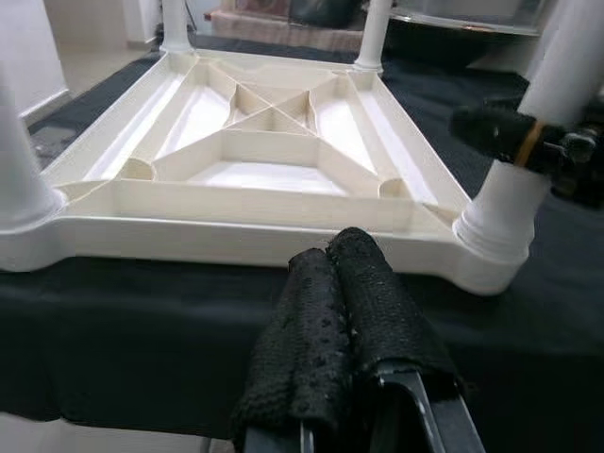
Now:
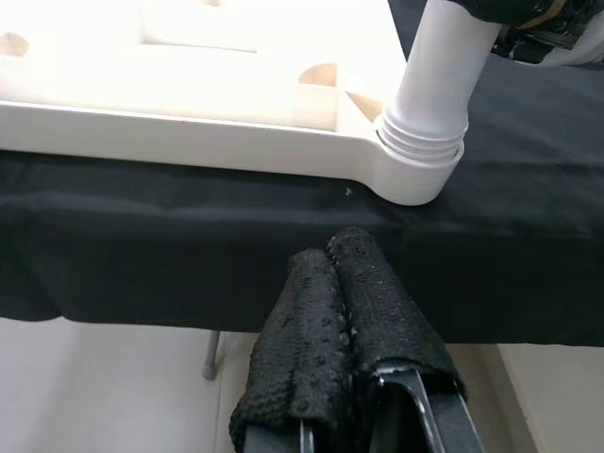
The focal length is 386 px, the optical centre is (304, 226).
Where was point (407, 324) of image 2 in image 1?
on the gripper
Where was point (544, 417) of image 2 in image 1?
out of view
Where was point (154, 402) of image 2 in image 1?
out of view
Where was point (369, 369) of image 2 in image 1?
on the gripper
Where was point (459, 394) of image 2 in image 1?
on the gripper
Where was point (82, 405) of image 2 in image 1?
out of view
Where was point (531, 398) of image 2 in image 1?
out of view
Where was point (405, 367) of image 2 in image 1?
on the gripper
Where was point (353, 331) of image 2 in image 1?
on the gripper
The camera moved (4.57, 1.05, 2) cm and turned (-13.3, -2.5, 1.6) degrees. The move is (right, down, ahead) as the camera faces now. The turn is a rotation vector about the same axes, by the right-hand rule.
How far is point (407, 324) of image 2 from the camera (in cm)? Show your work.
In image 1: it moves with the camera, so can't triangulate
Depth by eye ~ 6.2 cm
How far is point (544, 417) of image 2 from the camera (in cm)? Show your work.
In image 1: out of view, so can't triangulate
Depth by eye ~ 71.4 cm
